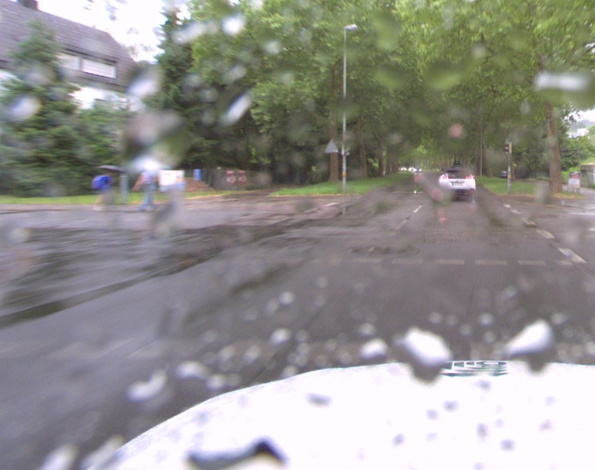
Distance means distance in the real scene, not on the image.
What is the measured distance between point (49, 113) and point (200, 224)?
2006cm

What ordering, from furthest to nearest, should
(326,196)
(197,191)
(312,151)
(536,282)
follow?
1. (312,151)
2. (197,191)
3. (326,196)
4. (536,282)

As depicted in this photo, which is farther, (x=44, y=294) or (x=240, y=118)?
(x=240, y=118)

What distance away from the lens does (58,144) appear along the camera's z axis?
32.1 metres

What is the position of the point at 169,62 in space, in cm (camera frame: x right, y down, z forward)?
(-834, -1196, 3894)

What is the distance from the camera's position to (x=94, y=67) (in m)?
39.8

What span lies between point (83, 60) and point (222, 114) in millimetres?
9819

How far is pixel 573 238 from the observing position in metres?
10.2

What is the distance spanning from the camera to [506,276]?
278 inches

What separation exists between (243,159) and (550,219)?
33960 millimetres

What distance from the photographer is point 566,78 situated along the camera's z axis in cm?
2480

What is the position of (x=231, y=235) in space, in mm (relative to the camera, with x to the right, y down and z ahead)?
(-1285, -38, 12716)

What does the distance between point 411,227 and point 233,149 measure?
123ft

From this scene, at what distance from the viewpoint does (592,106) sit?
28.2 metres

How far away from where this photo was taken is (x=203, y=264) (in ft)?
30.0

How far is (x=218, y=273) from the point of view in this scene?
28.3 feet

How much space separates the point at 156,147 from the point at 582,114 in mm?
28132

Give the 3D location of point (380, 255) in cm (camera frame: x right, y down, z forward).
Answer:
(150, 36, 913)

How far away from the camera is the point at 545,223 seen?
1312cm

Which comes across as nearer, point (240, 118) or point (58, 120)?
point (58, 120)

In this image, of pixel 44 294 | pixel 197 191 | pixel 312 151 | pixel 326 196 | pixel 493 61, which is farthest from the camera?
pixel 312 151

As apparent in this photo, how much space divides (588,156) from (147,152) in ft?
176

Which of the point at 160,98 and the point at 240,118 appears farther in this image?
the point at 240,118
